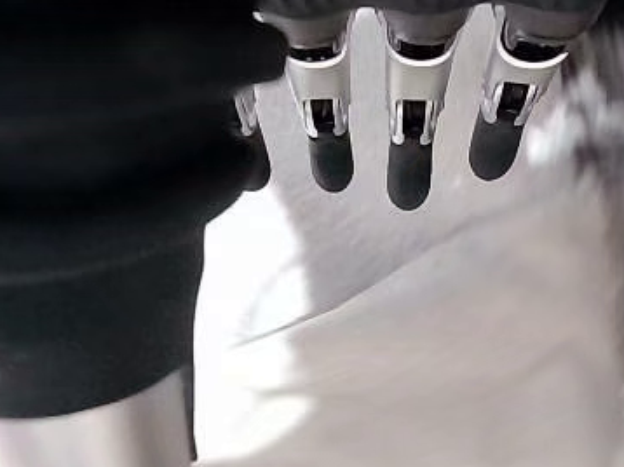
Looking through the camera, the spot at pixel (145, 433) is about 0.072 m away.
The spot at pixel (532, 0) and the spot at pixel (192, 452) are 0.088 m apart.
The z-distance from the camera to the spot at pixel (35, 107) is 0.055 m.
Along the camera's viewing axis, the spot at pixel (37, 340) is 0.064 m out.
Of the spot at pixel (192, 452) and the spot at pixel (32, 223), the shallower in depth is the spot at pixel (32, 223).
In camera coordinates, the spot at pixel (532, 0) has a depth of 0.092 m.
